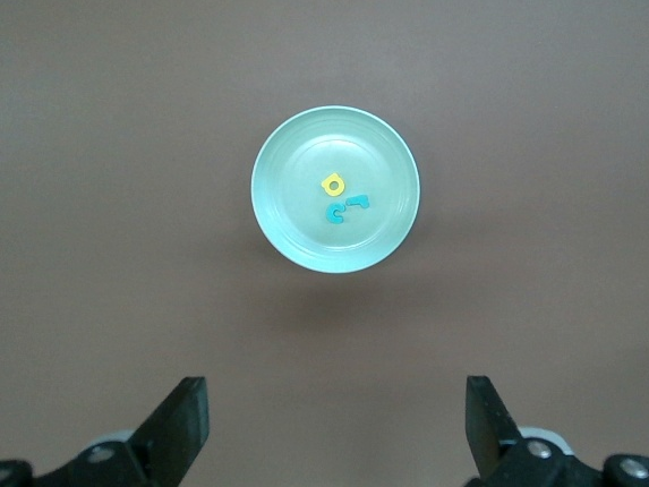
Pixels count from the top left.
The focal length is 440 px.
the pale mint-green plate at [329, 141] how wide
Around 19.6 cm.
